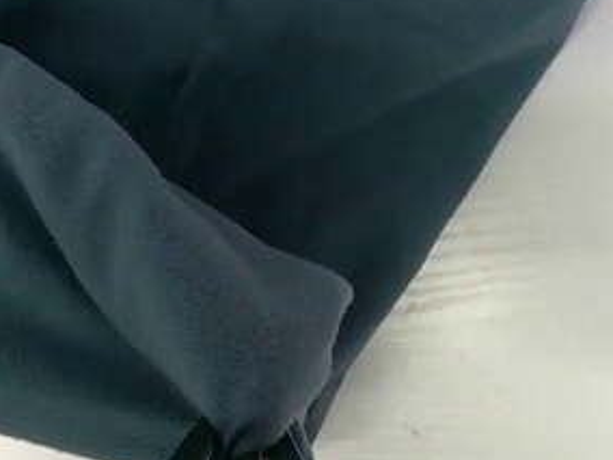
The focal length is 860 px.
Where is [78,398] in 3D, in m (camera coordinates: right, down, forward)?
(-0.047, 0.035, 0.173)

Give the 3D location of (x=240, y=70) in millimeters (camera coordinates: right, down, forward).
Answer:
(-18, -43, 237)

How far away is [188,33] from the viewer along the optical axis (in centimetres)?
23.8

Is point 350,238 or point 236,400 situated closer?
point 236,400

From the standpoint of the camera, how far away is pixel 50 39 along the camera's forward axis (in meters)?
0.248

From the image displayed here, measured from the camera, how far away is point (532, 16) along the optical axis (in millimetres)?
208

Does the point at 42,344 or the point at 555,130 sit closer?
the point at 42,344

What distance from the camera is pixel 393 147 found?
23.2 centimetres

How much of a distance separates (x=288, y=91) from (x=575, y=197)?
0.080m

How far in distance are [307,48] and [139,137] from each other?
0.057m

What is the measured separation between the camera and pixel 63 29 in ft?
0.806

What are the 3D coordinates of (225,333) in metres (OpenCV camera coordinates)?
(-0.014, 0.017, 0.141)

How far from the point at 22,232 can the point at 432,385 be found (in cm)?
13.8

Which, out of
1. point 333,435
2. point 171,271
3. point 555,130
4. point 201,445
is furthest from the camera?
point 333,435

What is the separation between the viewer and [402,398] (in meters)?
0.261

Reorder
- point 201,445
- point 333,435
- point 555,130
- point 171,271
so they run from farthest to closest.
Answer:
1. point 333,435
2. point 555,130
3. point 171,271
4. point 201,445

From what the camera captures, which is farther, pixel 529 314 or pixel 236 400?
pixel 529 314

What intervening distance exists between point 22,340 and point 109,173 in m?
0.043

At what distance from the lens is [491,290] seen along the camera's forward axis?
9.45 inches

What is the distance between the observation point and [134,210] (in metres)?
0.155

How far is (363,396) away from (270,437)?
138 millimetres

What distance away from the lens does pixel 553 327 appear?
239mm

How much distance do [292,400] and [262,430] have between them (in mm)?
10
